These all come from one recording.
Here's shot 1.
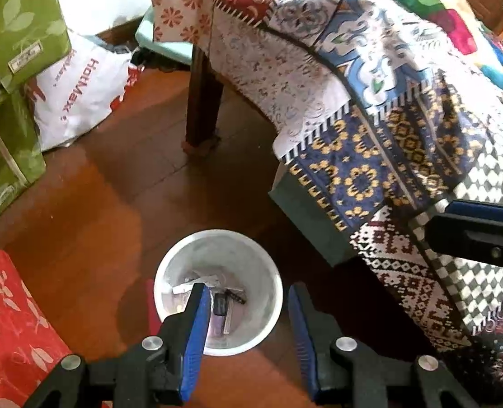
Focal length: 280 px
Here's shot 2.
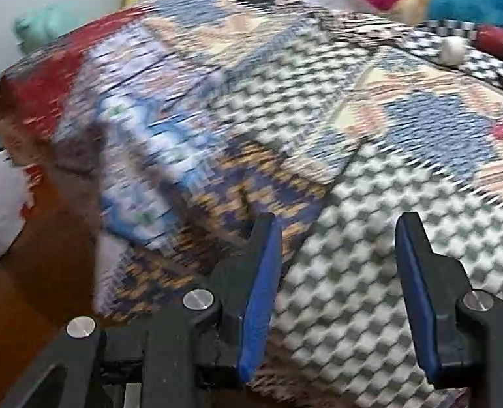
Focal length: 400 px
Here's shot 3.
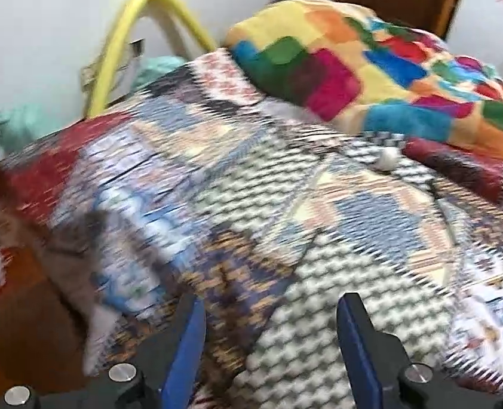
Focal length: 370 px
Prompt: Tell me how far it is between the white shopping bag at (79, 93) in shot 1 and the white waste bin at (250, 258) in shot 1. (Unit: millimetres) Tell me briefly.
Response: About 566 mm, straight-line.

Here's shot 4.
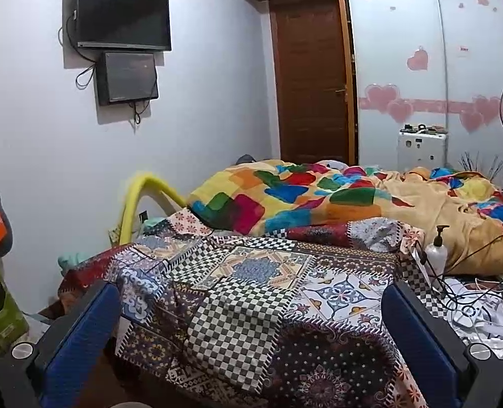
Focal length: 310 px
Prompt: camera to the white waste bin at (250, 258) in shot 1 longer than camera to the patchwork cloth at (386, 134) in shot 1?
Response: Yes.

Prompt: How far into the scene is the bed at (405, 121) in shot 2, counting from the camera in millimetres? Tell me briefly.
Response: That's 396 mm.

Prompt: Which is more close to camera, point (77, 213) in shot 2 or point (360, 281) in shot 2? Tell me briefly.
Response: The closer one is point (360, 281) in shot 2.

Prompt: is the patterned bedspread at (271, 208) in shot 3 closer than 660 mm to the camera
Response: Yes.

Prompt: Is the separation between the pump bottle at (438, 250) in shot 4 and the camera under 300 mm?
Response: No.

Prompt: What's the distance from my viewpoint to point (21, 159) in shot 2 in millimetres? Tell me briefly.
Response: Roughly 580 mm.

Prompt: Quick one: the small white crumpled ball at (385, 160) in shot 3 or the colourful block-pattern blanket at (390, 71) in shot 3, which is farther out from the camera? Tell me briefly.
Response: The colourful block-pattern blanket sits farther back.

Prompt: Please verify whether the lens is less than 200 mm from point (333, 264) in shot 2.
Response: No.

